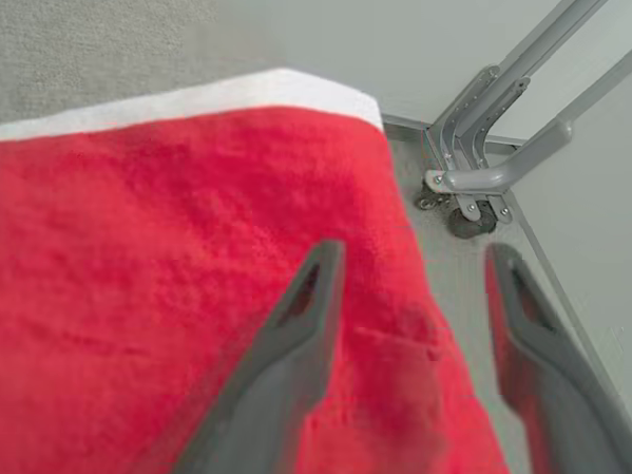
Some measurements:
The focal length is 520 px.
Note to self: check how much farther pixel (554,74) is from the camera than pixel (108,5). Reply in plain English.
The depth gap between pixel (108,5) and the farther pixel (554,74) is 0.571 meters.
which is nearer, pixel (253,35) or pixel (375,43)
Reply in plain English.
Measured from the camera, the closer of pixel (253,35) and pixel (375,43) is pixel (253,35).
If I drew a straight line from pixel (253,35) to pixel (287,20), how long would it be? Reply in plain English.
The vector from pixel (253,35) to pixel (287,20) has a length of 0.347 meters.
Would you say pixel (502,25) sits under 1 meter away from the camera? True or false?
True
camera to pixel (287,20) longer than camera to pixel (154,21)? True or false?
True
